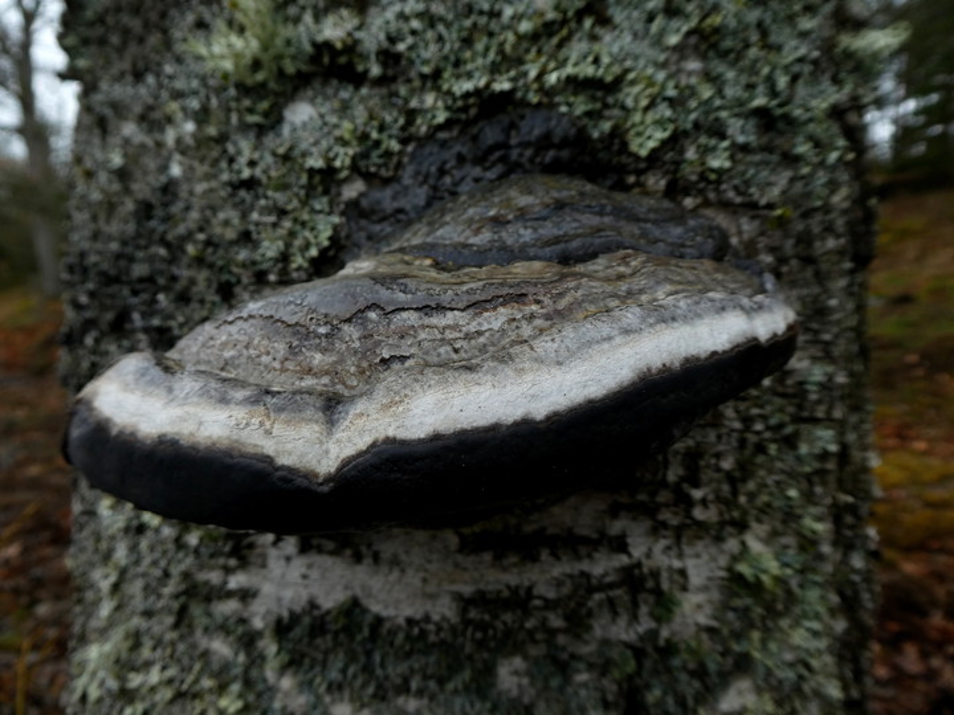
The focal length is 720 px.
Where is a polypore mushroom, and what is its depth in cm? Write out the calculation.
Position in the image: (443, 367)
Edges: (77, 462), (771, 282)
Apparent span = √((771 − 77)² + (462 − 282)²) = 717 px
True span ≈ 19.0 cm
Distance = focal length × true span ÷ apparent span = 720 × 19.0 ÷ 717 = 19.1 cm
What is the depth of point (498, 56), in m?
0.27
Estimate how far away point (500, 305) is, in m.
0.20
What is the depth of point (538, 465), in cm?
16.9
